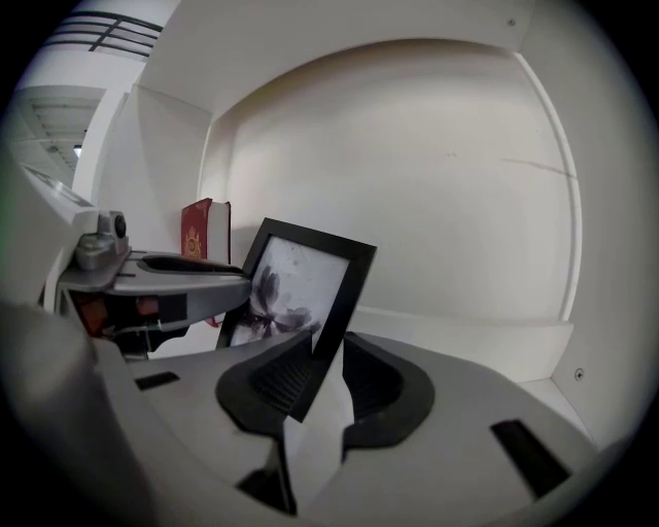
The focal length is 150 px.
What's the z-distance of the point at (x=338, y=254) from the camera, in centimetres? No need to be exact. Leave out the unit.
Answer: 12
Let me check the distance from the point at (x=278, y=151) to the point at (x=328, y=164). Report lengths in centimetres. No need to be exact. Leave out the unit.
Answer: 14
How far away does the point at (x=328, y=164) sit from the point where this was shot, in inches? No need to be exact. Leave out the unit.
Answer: 9
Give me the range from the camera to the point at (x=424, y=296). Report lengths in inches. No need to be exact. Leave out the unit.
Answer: 7
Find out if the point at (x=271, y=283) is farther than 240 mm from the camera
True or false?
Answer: false
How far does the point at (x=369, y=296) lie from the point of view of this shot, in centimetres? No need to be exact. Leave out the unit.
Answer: 21
